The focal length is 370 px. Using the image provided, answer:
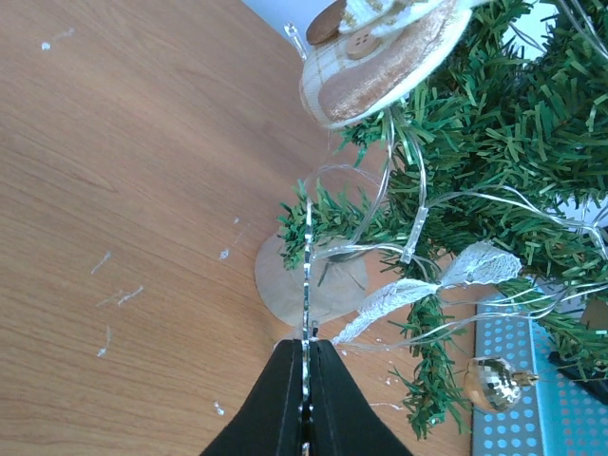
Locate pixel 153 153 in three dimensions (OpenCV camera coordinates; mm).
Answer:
(-127, -65, 319)

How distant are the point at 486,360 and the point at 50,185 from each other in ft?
1.082

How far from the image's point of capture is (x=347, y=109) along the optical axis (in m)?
0.135

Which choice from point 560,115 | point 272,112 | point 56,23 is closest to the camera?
point 560,115

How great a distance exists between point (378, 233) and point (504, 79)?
3.68 inches

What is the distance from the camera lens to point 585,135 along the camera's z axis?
0.161 meters

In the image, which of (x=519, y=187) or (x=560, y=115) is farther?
(x=519, y=187)

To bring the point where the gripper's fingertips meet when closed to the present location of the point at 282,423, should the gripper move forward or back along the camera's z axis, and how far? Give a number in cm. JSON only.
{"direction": "back", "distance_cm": 3.6}

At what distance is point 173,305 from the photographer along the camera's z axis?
274mm

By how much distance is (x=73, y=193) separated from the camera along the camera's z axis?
262mm

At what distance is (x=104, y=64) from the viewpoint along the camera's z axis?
32.5cm

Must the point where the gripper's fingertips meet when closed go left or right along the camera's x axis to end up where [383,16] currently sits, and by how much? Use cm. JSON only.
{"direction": "right", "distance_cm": 3.0}

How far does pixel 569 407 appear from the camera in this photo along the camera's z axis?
21.78 inches

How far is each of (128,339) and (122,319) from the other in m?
0.014

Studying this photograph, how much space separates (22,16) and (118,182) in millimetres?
156

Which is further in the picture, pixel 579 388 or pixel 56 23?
pixel 579 388

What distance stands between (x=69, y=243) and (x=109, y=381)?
94 mm

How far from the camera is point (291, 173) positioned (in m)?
0.425

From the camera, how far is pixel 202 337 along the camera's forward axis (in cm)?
27.8

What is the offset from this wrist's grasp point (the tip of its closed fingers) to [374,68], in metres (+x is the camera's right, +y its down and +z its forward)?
(0.024, -0.091, 0.034)

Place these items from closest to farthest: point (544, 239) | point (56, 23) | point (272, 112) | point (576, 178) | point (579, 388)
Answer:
point (576, 178), point (544, 239), point (56, 23), point (272, 112), point (579, 388)

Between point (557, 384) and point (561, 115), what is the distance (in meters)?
0.595

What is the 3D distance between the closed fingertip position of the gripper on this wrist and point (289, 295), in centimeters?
21.2

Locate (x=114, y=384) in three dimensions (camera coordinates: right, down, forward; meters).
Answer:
(-0.116, 0.097, 0.229)

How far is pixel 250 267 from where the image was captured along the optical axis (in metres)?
0.333

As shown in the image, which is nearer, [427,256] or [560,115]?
[560,115]

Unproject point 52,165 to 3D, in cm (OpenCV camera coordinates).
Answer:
(-17.6, -4.5, 26.1)
